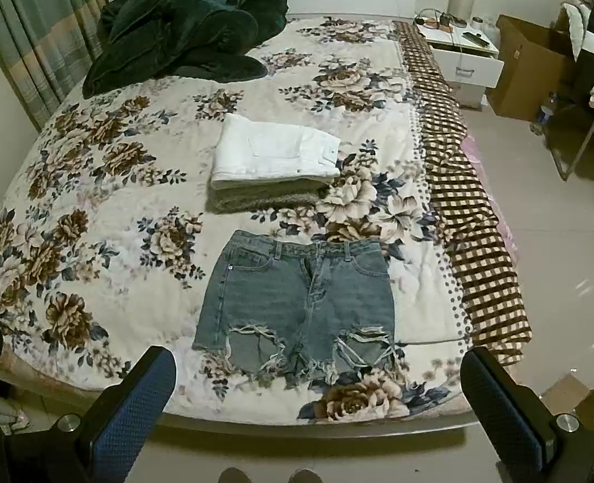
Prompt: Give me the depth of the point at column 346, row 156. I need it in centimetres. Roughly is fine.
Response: roughly 95 cm

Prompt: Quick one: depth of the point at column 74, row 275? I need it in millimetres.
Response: roughly 799 mm

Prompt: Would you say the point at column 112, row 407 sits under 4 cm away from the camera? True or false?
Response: false

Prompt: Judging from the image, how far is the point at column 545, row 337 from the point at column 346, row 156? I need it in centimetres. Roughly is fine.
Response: roughly 111 cm

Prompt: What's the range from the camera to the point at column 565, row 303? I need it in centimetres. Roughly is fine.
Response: roughly 117 cm

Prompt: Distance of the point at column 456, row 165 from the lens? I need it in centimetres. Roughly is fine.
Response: roughly 91 cm

